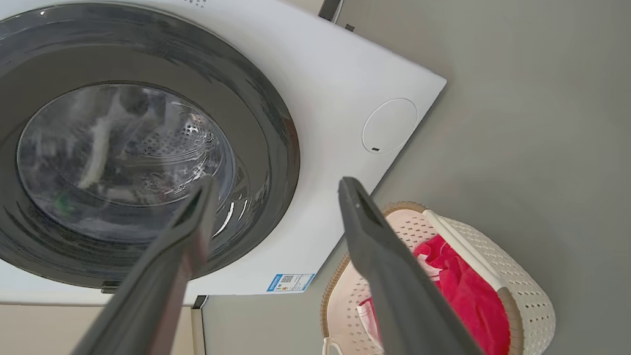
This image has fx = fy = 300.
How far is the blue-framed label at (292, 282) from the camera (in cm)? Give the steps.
Real span ≈ 10.3 cm
Edge pixels: (270, 283), (310, 282)
Span in pixels = √((310 − 270)² + (283 − 282)²) = 40 px
Depth = focal length × real span ÷ span in pixels = 300 × 10.3 ÷ 40 = 77.2 cm
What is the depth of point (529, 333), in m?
0.25
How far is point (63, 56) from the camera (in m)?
0.33
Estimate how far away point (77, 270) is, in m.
0.51
